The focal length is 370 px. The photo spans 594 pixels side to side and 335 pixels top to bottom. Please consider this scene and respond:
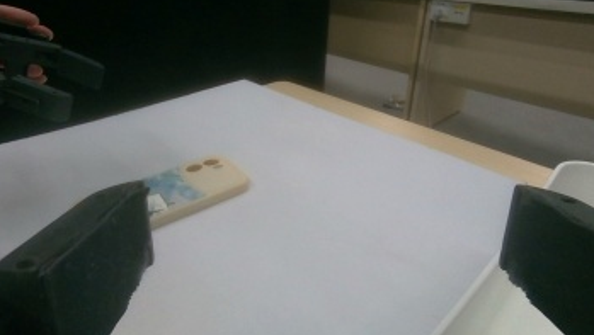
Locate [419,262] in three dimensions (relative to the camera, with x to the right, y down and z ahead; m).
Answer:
(0.100, 0.078, 0.302)

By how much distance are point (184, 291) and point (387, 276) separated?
155mm

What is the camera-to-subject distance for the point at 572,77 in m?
1.378

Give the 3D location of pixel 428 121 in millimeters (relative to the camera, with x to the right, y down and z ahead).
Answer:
(700, -246, 1987)

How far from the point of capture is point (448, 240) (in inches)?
12.82

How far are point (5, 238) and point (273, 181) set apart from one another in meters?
0.255

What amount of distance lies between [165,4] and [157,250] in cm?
89.6

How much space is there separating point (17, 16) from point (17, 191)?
0.180 m

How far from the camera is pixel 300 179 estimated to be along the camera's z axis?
41.4 centimetres

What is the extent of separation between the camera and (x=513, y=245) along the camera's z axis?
8.4cm

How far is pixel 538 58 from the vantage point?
4.697 ft

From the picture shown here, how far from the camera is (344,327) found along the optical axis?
0.249 metres

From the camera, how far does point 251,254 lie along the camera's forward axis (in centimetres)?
31.0

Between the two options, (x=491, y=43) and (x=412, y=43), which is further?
(x=412, y=43)

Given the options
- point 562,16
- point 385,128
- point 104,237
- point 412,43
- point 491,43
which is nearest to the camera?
point 104,237

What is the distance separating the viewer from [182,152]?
18.41 inches

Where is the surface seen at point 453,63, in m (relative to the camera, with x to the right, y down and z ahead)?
(0.704, -0.467, 1.670)

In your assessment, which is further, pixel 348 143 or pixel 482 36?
pixel 482 36

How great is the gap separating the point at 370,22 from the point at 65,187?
1.782 metres

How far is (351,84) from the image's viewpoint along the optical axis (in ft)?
8.585

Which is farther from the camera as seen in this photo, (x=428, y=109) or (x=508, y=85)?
(x=428, y=109)

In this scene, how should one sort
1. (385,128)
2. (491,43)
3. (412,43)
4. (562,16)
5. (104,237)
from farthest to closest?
(412,43) > (491,43) > (562,16) > (385,128) > (104,237)

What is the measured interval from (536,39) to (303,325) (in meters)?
1.585
